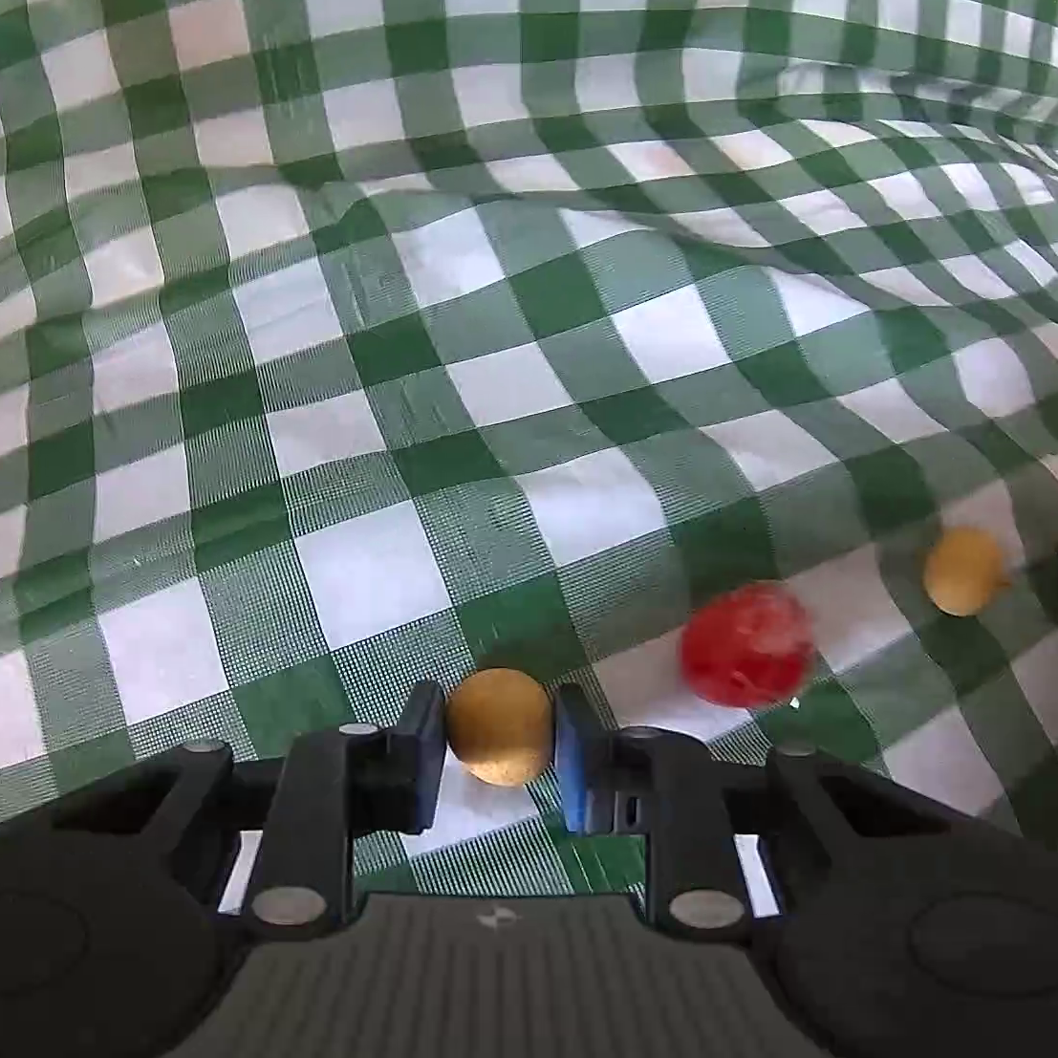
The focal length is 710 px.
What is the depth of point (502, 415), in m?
0.217
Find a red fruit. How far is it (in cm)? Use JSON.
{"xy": [748, 646], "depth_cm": 16.0}
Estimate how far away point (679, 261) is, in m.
0.240
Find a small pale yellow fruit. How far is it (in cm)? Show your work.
Location: (499, 710)
Opposite edges: (499, 668), (499, 785)
Apparent size = 785 − 668 = 117 px
Physical size ≈ 2.4 cm
Depth = focal length × physical size ÷ apparent size = 710 × 2.4 ÷ 117 = 14.6 cm
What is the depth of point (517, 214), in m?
0.248
